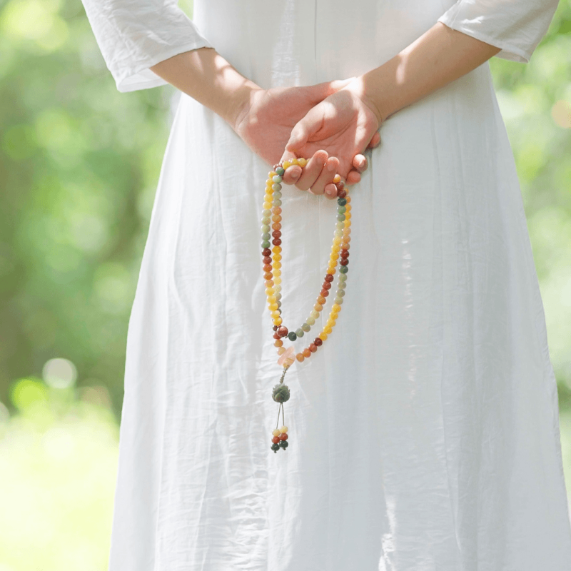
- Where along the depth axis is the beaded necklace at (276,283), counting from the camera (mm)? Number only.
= 1090
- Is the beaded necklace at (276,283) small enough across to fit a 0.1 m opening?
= yep
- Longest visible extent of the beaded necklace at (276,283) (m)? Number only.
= 0.295
